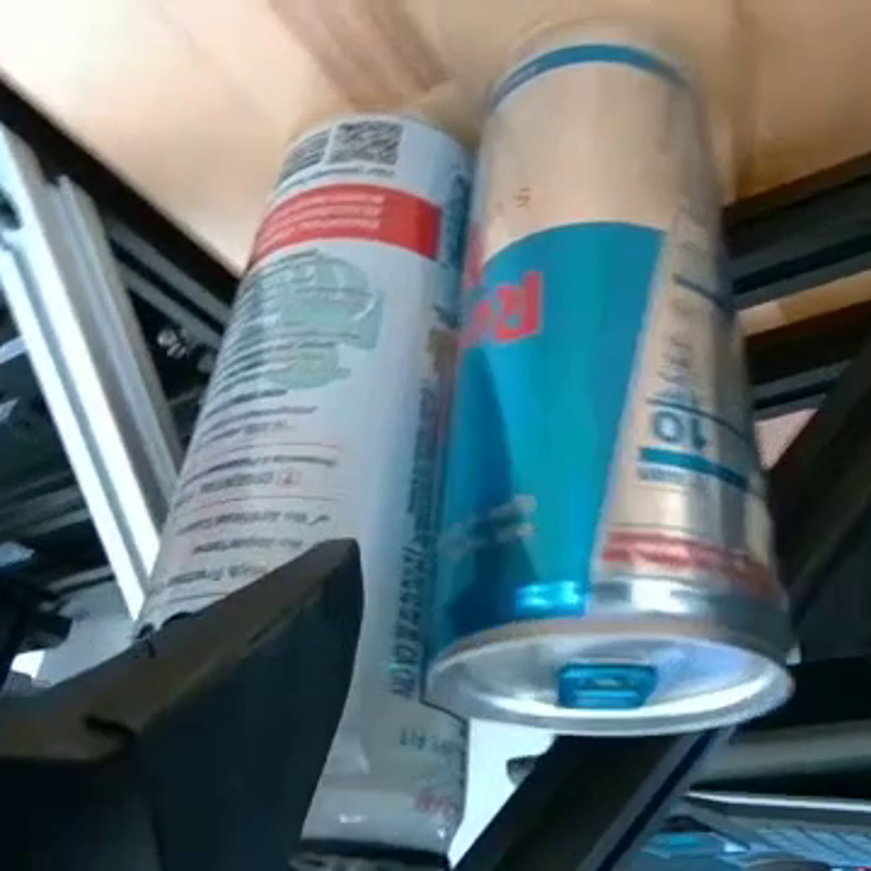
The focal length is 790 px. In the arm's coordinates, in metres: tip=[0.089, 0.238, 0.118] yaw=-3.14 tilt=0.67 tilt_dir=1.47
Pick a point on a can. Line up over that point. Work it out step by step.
Can: pixel (610, 632)
Where the gripper would land: (626, 566)
Gap right in the image ≈ -0.002 m
Gap up in the image ≈ 0.006 m (measured in the arm's xy plane; from this camera angle, the point appears below the landing spot)
Image right, in the arm's axes = (cos(yaw), sin(yaw)) = (cos(-3.14), sin(-3.14)) = (-1.000, -0.002)
Image up, in the arm's axes = (-sin(yaw), cos(yaw)) = (0.002, -1.000)
Move = gap right · image right + gap up · image up = -0.002 · (-1.000, -0.002) + 0.006 · (0.002, -1.000) = (0.002, -0.006) m
Target = tip + move = (0.089, 0.238) + (0.002, -0.006) = (0.091, 0.232) m
Distance to move = √(0.002² + (-0.006)²) = 0.006 m
Lined up already (within 0.02 m)? 0.006 < 0.02, so yes
